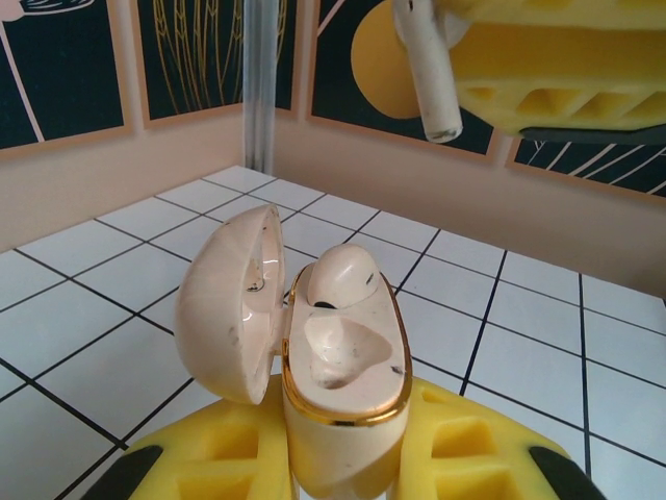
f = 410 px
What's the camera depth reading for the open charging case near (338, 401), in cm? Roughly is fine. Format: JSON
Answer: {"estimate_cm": 6}
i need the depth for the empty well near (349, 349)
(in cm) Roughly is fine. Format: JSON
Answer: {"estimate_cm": 8}
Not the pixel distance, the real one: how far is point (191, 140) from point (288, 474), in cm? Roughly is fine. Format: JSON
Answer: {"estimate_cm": 68}
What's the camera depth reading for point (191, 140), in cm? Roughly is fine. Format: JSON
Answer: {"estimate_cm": 66}
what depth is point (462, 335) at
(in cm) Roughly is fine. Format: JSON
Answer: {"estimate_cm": 42}
